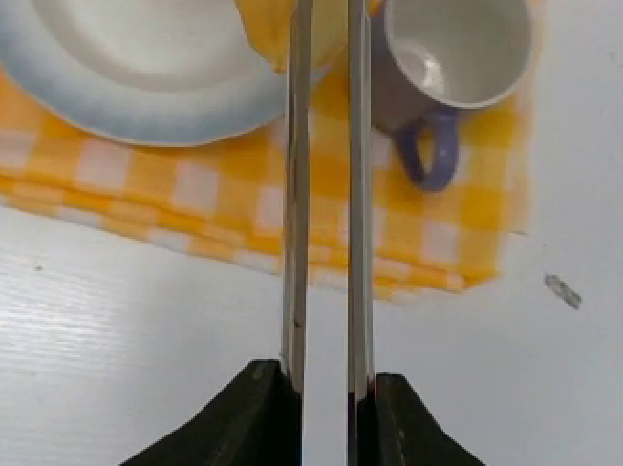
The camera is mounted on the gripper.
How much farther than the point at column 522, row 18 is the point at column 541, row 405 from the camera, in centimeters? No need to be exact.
9

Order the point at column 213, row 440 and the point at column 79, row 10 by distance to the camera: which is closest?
point at column 213, row 440

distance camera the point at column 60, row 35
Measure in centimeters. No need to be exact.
41

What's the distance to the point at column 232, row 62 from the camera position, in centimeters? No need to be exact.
43

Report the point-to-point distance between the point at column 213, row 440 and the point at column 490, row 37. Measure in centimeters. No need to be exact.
35

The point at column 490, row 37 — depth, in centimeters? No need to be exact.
41

